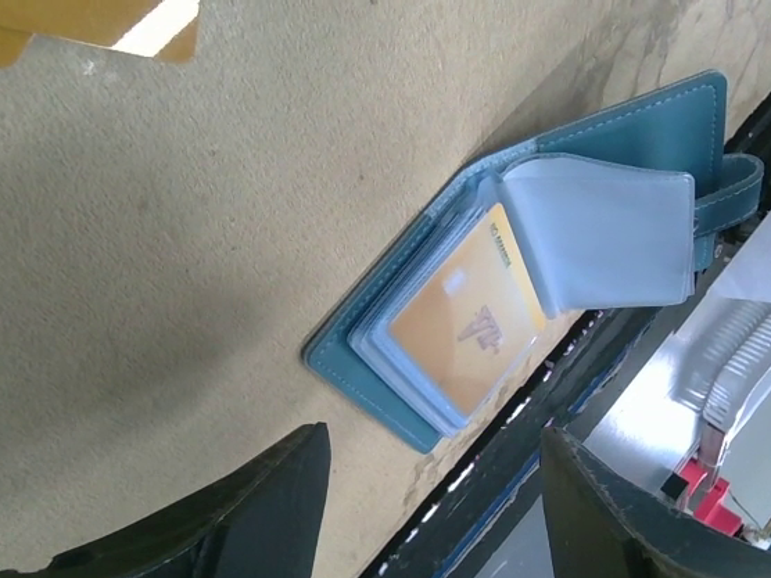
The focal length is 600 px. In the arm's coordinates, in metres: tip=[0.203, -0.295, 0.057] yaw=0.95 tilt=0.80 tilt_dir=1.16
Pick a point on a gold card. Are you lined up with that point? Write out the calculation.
Gold card: at (465, 329)
Spot straight below the gripper: (321, 348)
Error right in the picture ≈ 0.052 m
Error up in the picture ≈ -0.018 m, ignoring height (the point only appears above the landing spot because of the viewpoint)
Picture right, in the arm's axes = (cos(yaw), sin(yaw)) = (cos(0.95), sin(0.95)) = (0.582, 0.813)
Picture up, in the arm's axes = (-sin(yaw), cos(yaw)) = (-0.813, 0.582)
Move = error right * picture right + error up * picture up = 0.052 * (0.582, 0.813) + (-0.018) * (-0.813, 0.582) = (0.045, 0.032) m
Goal = tip + move = (0.203, -0.295) + (0.045, 0.032) = (0.248, -0.263) m
Distance to move = sqrt(0.045^2 + 0.032^2) = 0.055 m
Lined up (within 0.02 m)? 0.055 >= 0.02, so no
